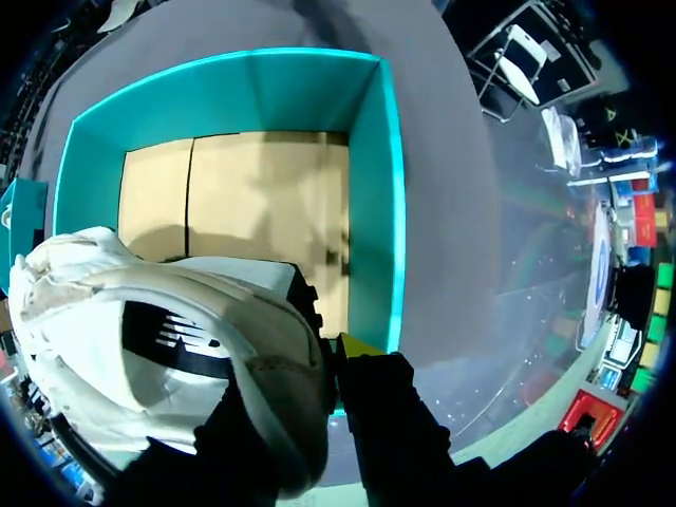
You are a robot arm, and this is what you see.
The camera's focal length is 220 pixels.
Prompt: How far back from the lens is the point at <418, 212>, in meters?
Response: About 0.294 m.

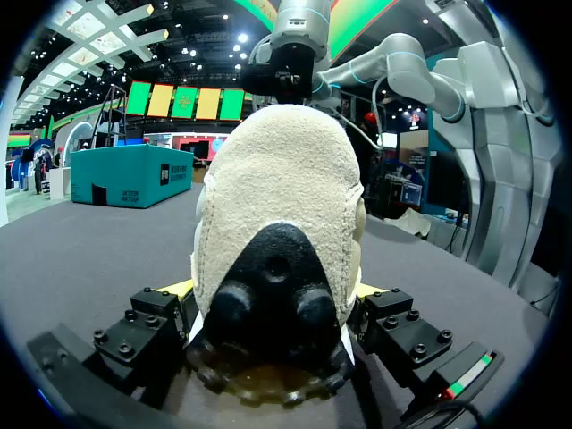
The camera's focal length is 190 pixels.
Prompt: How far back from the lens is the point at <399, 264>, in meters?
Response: About 0.216 m.

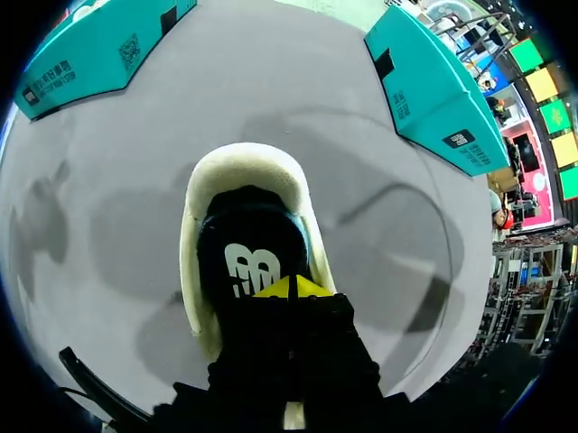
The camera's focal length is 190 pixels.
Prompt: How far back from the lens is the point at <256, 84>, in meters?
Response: About 0.194 m.

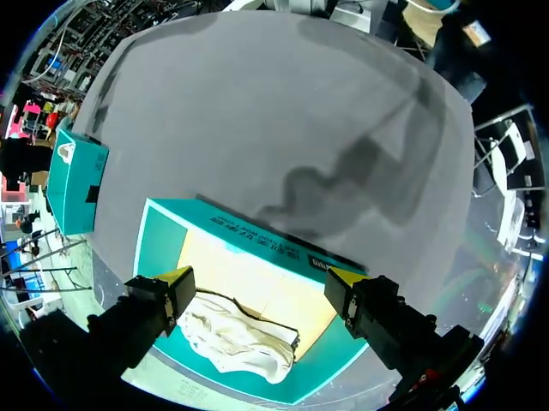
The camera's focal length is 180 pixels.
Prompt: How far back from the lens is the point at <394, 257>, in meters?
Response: About 0.295 m.

